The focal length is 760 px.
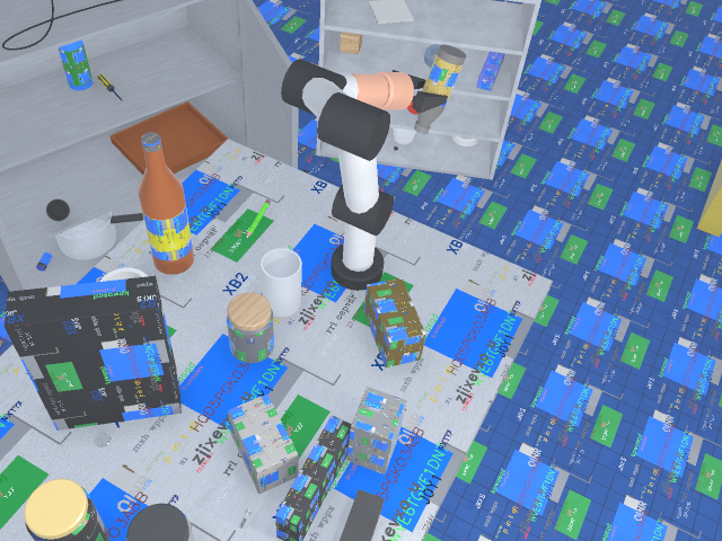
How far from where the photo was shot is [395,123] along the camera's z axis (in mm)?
2431

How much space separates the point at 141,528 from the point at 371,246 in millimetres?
617

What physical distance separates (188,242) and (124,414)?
34.2 cm

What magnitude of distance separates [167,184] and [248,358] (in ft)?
1.07

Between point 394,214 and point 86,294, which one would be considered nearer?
point 86,294

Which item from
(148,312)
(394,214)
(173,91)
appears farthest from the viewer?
(173,91)

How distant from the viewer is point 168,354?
1.13 m

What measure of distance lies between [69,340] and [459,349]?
0.66 meters

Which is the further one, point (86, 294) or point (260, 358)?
point (260, 358)

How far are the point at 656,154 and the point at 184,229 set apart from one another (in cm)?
191.7

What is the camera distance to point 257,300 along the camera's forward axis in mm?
1271

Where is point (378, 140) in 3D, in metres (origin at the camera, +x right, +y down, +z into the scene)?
(0.026, -0.192, 1.125)

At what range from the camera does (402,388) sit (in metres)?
1.31

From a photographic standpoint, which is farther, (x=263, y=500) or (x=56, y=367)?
(x=263, y=500)

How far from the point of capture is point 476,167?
2.56 m

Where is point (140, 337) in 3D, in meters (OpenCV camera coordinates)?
(-0.310, 0.094, 1.073)

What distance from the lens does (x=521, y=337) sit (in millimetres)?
1395

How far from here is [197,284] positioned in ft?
4.67

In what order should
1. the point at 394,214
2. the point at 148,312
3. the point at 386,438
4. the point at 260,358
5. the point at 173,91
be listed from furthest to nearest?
the point at 173,91
the point at 394,214
the point at 260,358
the point at 386,438
the point at 148,312

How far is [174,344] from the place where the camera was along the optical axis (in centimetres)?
133.7

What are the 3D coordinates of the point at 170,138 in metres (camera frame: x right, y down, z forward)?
(-0.544, -0.379, 2.185)

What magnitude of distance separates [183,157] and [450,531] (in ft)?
4.00

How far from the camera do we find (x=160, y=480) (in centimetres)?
117.8
